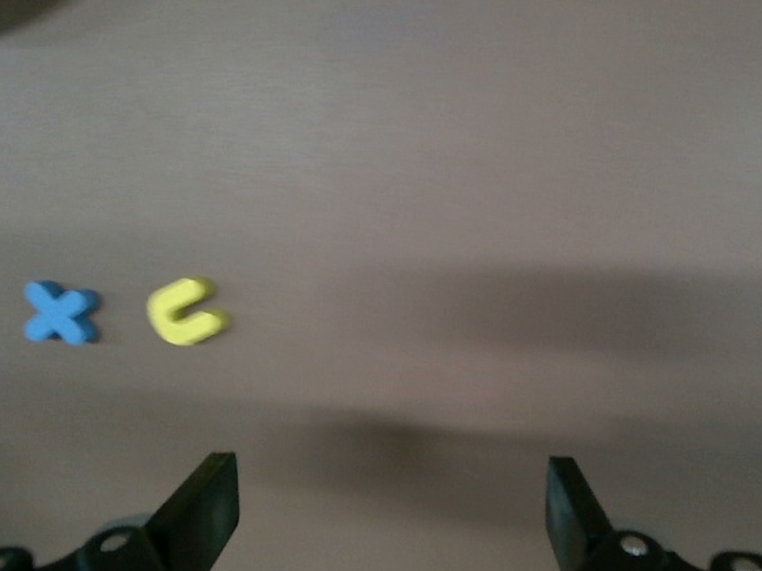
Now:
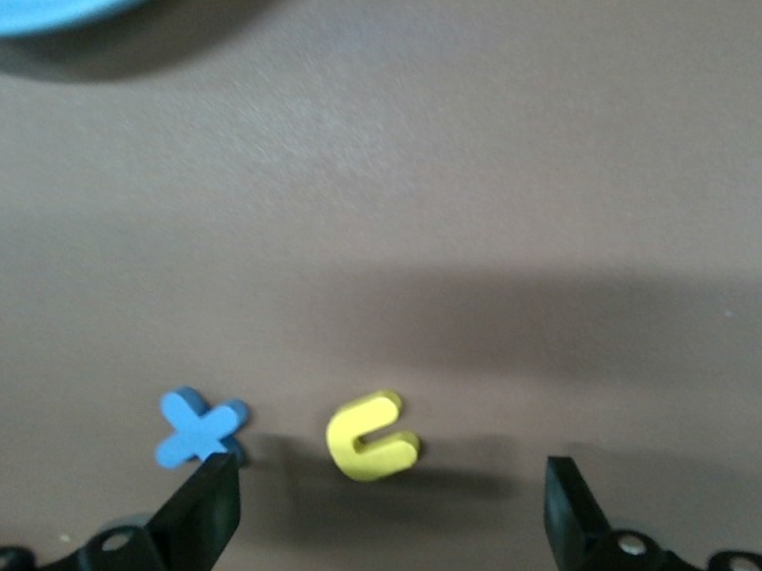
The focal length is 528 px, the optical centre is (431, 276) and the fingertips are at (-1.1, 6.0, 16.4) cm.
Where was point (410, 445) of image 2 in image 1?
[217, 318]
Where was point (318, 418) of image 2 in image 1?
[149, 300]
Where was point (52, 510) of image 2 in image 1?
out of view
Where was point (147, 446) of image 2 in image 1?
[17, 324]
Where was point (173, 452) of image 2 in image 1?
[38, 329]
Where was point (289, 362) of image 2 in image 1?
[124, 257]
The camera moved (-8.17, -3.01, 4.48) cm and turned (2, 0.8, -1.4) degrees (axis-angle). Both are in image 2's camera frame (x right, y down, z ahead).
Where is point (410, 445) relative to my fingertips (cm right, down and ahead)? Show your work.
In image 1: (217, 318)
Lens distortion: small
Corrected for the turn = (217, 318) rotated by (-2, -0.8, 1.4) degrees = (206, 332)
Shift in x = 206 - 410 = -204 px
Pixels from centre = 206 - 431 = -225 px
Depth = (focal length * move right - pixels from centre * move ahead) / shift = (528 * (-8.17) - (-225) * 4.48) / (-204) = (-4313.76 - (-1008)) / (-204) = -3305.76 / (-204) = 16.2 cm
Right of the camera = (x - centre x) * depth / focal length = (410 - 431) * 16.2 / 528 = -0.6 cm
Down from the camera = (y - centre y) * depth / focal length = (445 - 276) * 16.2 / 528 = 5.2 cm
Offset = (right, down, depth) - fingertips = (-0.6, 5.2, 16.2) - (-1.1, 6.0, 16.4) = (0.5, -0.8, -0.2) cm
If I closed now, would that point be between the fingertips? yes
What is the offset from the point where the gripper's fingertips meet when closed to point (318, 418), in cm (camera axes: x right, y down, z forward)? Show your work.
In image 1: (149, 300)
Lens distortion: small
Corrected for the turn = (149, 300) rotated by (-2, -0.8, 1.4) degrees = (138, 312)
Shift in x = 138 - 318 = -180 px
Pixels from centre = 138 - 431 = -293 px
Depth = (focal length * move right - pixels from centre * move ahead) / shift = (528 * (-8.17) - (-293) * 4.48) / (-180) = (-4313.76 - (-1312.64)) / (-180) = -3001.12 / (-180) = 16.7 cm
Right of the camera = (x - centre x) * depth / focal length = (318 - 431) * 16.7 / 528 = -3.6 cm
Down from the camera = (y - centre y) * depth / focal length = (418 - 276) * 16.7 / 528 = 4.5 cm
Offset = (right, down, depth) - fingertips = (-3.6, 4.5, 16.7) - (-1.1, 6.0, 16.4) = (-2.5, -1.5, 0.3) cm
If I closed now, would that point be between the fingertips? maybe
